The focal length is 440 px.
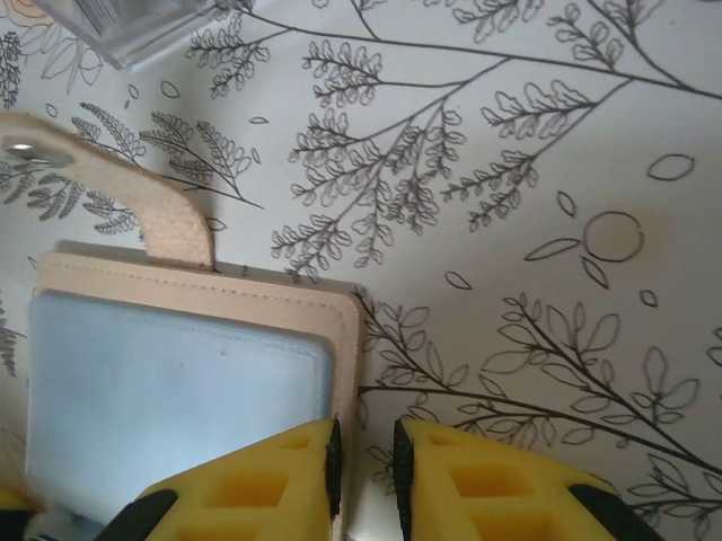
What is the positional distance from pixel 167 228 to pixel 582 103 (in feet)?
0.316

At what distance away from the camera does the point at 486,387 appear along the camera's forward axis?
86 millimetres

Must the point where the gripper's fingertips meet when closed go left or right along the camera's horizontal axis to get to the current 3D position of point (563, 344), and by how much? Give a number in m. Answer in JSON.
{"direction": "right", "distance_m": 0.035}

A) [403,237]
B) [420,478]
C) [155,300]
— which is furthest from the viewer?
[155,300]

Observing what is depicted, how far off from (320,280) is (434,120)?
41mm

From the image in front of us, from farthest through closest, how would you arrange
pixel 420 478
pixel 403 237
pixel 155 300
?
1. pixel 155 300
2. pixel 403 237
3. pixel 420 478

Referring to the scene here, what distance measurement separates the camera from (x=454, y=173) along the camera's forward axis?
0.279 feet

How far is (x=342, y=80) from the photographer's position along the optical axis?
9.3 cm

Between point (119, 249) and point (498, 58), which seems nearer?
point (498, 58)

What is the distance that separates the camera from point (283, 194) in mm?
101

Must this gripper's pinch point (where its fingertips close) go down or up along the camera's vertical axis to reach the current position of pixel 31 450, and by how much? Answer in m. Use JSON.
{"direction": "down", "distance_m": 0.024}

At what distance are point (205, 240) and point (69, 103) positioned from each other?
6.6 centimetres

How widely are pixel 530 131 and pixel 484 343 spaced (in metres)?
0.040

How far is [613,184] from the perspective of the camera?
0.245ft

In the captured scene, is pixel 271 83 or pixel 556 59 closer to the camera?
pixel 556 59

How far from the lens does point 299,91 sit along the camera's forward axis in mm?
97

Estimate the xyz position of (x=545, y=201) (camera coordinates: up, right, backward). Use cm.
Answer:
(1.2, 3.3, -7.9)

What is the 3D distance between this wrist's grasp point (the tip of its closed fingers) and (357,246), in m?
0.041

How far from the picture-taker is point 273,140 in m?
0.101

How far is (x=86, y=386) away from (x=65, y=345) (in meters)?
0.014

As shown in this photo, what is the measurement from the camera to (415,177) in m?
0.088

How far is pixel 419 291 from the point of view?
90 mm

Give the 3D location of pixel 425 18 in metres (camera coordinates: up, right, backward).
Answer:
(0.049, 0.012, -0.085)

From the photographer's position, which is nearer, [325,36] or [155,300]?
[325,36]

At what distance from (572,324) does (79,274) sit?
129 mm

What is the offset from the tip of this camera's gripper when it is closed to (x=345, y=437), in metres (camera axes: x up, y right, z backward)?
(-0.001, -0.005, -0.004)

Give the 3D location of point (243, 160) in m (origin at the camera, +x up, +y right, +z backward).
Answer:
(0.026, -0.029, -0.104)
